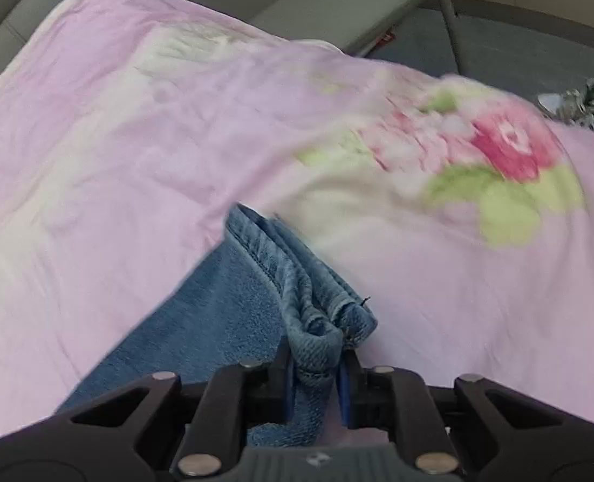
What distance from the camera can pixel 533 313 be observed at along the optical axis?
18.7 centimetres

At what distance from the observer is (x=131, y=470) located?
0.174 feet

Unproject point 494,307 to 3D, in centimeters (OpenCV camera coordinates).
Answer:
(11.0, 3.7, 20.4)

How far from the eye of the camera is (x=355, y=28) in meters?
0.690

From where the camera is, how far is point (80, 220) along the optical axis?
0.425m

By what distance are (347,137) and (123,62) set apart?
1.638 ft

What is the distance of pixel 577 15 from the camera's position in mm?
943

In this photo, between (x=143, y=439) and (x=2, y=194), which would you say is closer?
(x=143, y=439)

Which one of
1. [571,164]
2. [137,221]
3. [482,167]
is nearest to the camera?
[571,164]

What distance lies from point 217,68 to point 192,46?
149 millimetres

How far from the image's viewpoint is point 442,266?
22.9 cm

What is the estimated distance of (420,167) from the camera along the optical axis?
10.01 inches

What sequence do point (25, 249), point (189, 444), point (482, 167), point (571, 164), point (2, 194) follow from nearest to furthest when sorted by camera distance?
point (189, 444)
point (571, 164)
point (482, 167)
point (25, 249)
point (2, 194)

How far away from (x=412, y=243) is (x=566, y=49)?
132.8 cm

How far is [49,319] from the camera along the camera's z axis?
14.86 inches

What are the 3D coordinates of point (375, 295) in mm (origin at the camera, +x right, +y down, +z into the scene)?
(48, 33, 241)

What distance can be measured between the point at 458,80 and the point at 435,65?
1.110 metres

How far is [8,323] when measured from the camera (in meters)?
0.421

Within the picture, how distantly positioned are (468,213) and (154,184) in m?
0.299

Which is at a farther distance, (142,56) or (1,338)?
(142,56)

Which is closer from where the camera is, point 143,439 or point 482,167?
point 143,439

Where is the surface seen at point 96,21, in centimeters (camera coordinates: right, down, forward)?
(-40.2, -43.3, 63.9)

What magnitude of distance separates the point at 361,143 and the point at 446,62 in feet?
3.905
